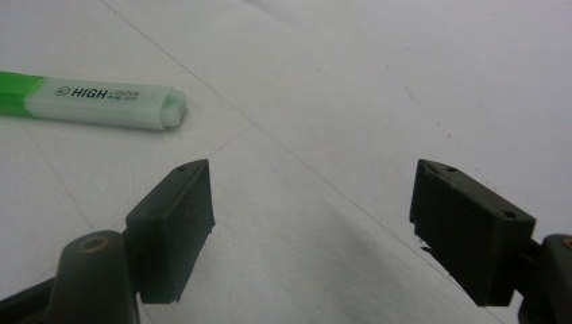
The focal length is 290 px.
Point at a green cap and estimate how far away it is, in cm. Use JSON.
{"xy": [18, 84], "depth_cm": 15.7}
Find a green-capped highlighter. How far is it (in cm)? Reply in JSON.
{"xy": [139, 105], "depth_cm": 15.1}
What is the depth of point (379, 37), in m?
0.214
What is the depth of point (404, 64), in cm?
19.7
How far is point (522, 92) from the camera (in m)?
0.185
